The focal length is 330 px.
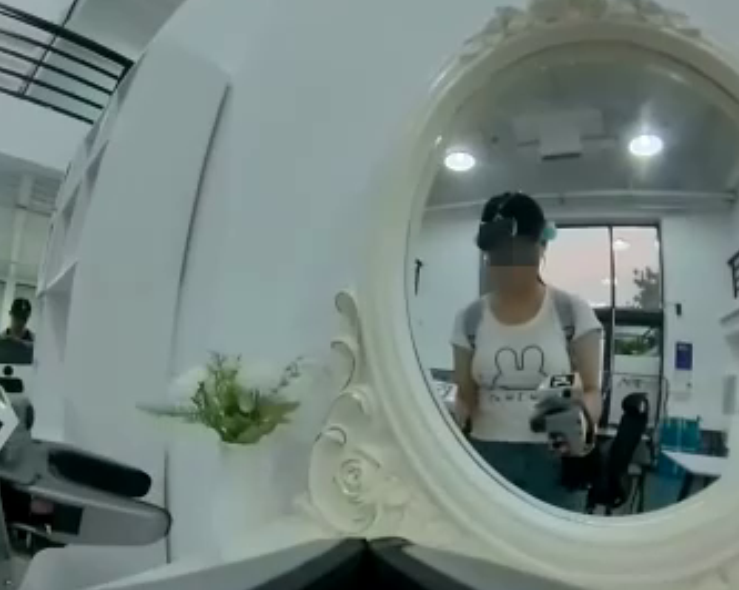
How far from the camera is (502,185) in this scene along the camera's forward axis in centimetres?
41.1

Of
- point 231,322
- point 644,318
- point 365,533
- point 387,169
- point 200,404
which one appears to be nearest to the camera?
point 644,318

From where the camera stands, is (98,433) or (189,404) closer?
(189,404)

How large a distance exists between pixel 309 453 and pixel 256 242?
1.321 feet

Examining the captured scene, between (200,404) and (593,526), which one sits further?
(200,404)

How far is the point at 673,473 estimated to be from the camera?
0.23 meters

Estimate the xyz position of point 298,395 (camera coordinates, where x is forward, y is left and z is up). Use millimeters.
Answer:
(449, 101, -140)

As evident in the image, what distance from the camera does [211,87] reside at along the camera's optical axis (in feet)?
2.91

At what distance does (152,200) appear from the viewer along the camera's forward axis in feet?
2.41

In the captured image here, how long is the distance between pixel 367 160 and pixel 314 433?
0.42 metres

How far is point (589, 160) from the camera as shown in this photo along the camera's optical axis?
1.193ft

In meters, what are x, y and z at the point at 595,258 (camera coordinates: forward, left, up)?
(0.336, -0.248, 0.049)

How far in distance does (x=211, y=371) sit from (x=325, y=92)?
1.846ft

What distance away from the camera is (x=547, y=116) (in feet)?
1.31

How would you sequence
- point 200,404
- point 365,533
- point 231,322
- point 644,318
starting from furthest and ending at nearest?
point 231,322
point 200,404
point 365,533
point 644,318

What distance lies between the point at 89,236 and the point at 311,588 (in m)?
0.82

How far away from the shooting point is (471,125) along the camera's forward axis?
450mm

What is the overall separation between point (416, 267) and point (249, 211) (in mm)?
414

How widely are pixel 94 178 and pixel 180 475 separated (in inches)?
33.88

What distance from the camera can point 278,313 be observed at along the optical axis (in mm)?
551

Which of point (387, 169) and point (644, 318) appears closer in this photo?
point (644, 318)

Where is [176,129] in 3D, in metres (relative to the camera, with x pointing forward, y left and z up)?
(0.796, 0.492, 0.449)

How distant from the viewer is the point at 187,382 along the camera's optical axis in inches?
15.00
